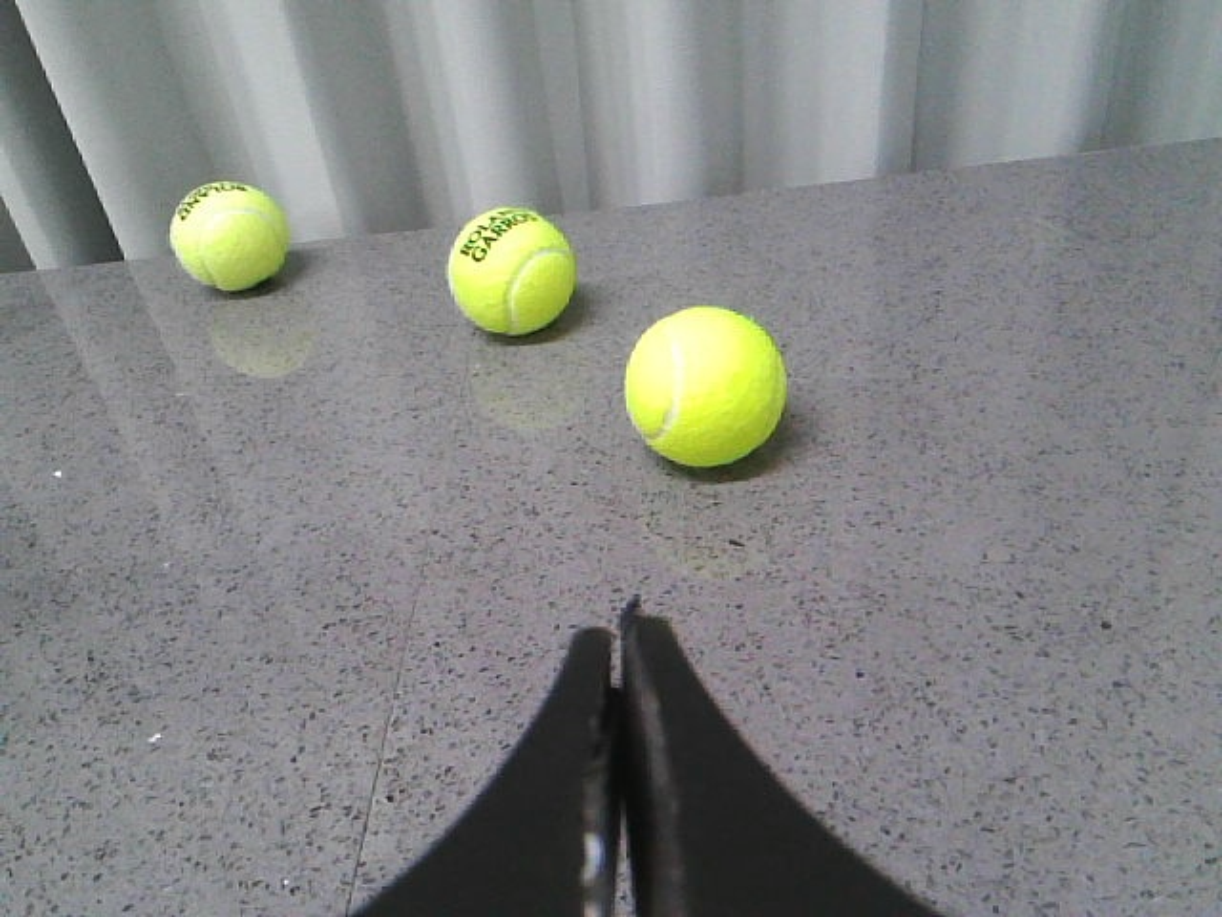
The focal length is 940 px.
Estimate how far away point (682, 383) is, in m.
0.368
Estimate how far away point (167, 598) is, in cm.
37.1
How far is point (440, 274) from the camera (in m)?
0.594
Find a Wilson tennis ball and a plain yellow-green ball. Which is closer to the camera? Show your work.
Wilson tennis ball: pixel (510, 268), depth ≈ 47.6 cm
Plain yellow-green ball: pixel (707, 371), depth ≈ 36.7 cm
Comparison: 36.7 < 47.6
Closer to the camera: plain yellow-green ball
